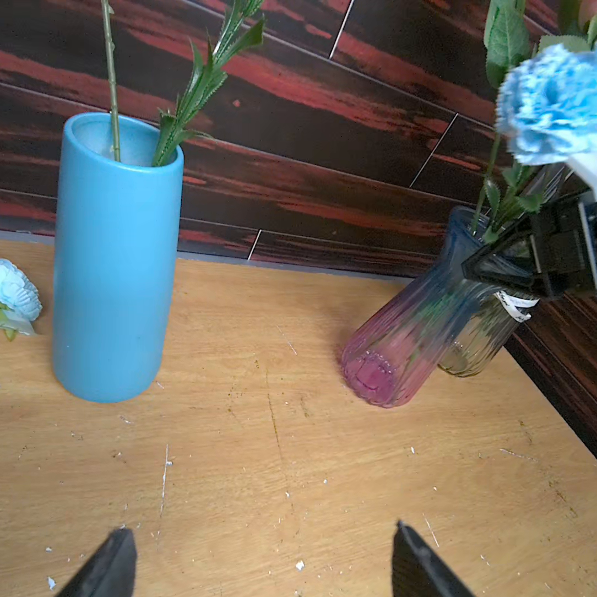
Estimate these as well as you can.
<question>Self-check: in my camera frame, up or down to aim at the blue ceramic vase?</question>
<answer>Up</answer>
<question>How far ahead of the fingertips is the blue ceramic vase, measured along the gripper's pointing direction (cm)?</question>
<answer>18.1 cm</answer>
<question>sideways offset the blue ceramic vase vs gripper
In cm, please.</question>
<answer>Left by 9.5 cm</answer>
